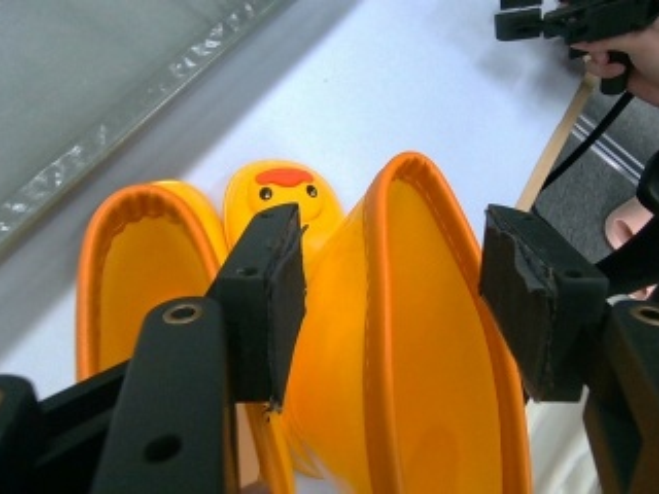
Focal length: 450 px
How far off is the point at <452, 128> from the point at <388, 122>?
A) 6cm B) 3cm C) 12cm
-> A)
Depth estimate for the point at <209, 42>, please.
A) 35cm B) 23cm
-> A)
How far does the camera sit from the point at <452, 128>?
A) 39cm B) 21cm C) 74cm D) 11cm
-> A)
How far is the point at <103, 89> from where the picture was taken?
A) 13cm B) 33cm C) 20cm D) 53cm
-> B)
